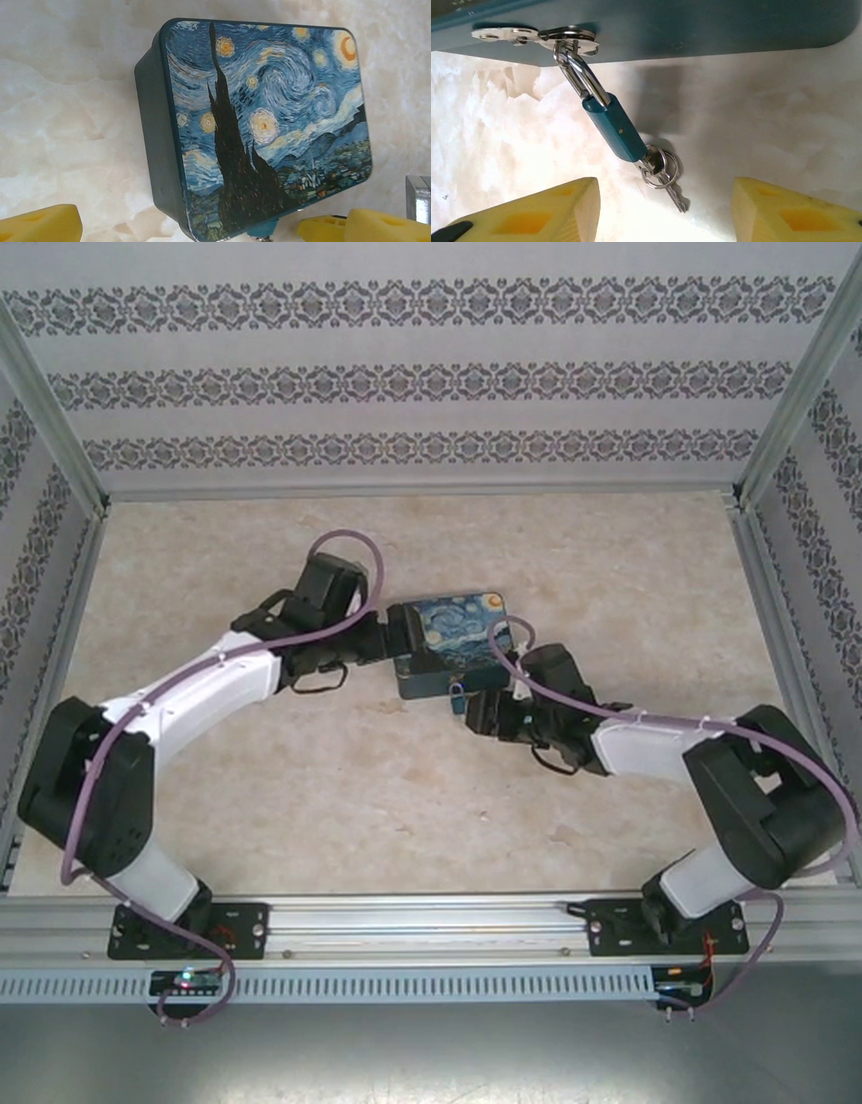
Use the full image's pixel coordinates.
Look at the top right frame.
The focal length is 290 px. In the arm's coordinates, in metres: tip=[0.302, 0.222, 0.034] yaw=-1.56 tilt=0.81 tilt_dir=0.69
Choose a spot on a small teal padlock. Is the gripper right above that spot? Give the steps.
Small teal padlock: at (614, 128)
Going straight down, the gripper lands at: (697, 180)
Gap right in the picture ≈ -0.019 m
Gap up in the picture ≈ 0.020 m
Picture right, in the arm's axes = (cos(yaw), sin(yaw)) = (cos(-1.56), sin(-1.56)) = (0.011, -1.000)
Picture up, in the arm's axes = (-sin(yaw), cos(yaw)) = (1.000, 0.011)
Move = gap right × picture right + gap up × picture up = -0.019 × (0.011, -1.000) + 0.020 × (1.000, 0.011) = (0.020, 0.019) m
Target = tip + move = (0.302, 0.222) + (0.020, 0.019) = (0.322, 0.241) m
Length of the move = √(0.020² + 0.019²) = 0.028 m
Lined up (within 0.02 m)? 0.028 ≥ 0.02, so no
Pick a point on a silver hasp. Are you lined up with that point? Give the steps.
Silver hasp: at (540, 37)
Going straight down, the gripper lands at: (697, 180)
Gap right in the picture ≈ -0.019 m
Gap up in the picture ≈ 0.046 m
Picture right, in the arm's axes = (cos(yaw), sin(yaw)) = (cos(-1.56), sin(-1.56)) = (0.011, -1.000)
Picture up, in the arm's axes = (-sin(yaw), cos(yaw)) = (1.000, 0.011)
Move = gap right × picture right + gap up × picture up = -0.019 × (0.011, -1.000) + 0.046 × (1.000, 0.011) = (0.046, 0.020) m
Target = tip + move = (0.302, 0.222) + (0.046, 0.020) = (0.348, 0.242) m
Length of the move = √(0.046² + 0.020²) = 0.050 m
Lined up (within 0.02 m)? 0.050 ≥ 0.02, so no
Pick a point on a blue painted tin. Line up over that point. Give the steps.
Blue painted tin: at (721, 0)
Going straight down, the gripper lands at: (697, 180)
Gap right in the picture ≈ 0.034 m
Gap up in the picture ≈ 0.045 m
Picture right, in the arm's axes = (cos(yaw), sin(yaw)) = (cos(-1.56), sin(-1.56)) = (0.011, -1.000)
Picture up, in the arm's axes = (-sin(yaw), cos(yaw)) = (1.000, 0.011)
Move = gap right × picture right + gap up × picture up = 0.034 × (0.011, -1.000) + 0.045 × (1.000, 0.011) = (0.045, -0.034) m
Target = tip + move = (0.302, 0.222) + (0.045, -0.034) = (0.347, 0.188) m
Length of the move = √(0.045² + (-0.034)²) = 0.056 m
Lined up to begin with (within 0.02 m)? 0.056 ≥ 0.02, so no
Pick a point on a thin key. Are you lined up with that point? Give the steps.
Thin key: at (675, 195)
Going straight down, the gripper lands at: (697, 180)
Gap right in the picture ≈ -0.010 m
Gap up in the picture ≈ -0.007 m
Picture right, in the arm's axes = (cos(yaw), sin(yaw)) = (cos(-1.56), sin(-1.56)) = (0.011, -1.000)
Picture up, in the arm's axes = (-sin(yaw), cos(yaw)) = (1.000, 0.011)
Move = gap right × picture right + gap up × picture up = -0.010 × (0.011, -1.000) + (-0.007) × (1.000, 0.011) = (-0.007, 0.010) m
Target = tip + move = (0.302, 0.222) + (-0.007, 0.010) = (0.295, 0.232) m
Length of the move = √((-0.007)² + 0.010²) = 0.012 m
Lined up (within 0.02 m)? 0.012 < 0.02, so yes
